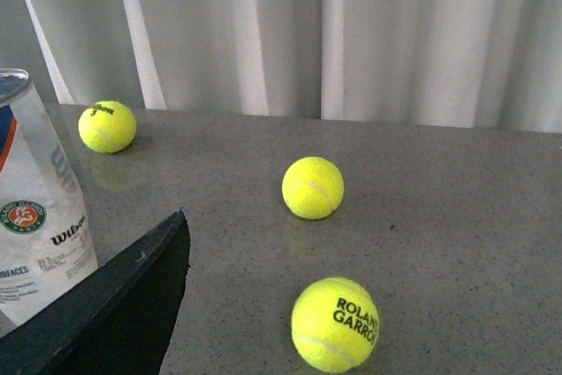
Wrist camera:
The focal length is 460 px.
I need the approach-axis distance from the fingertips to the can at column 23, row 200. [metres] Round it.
0.15 m.
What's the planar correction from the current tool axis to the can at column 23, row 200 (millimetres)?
Left 204 mm, down 113 mm.
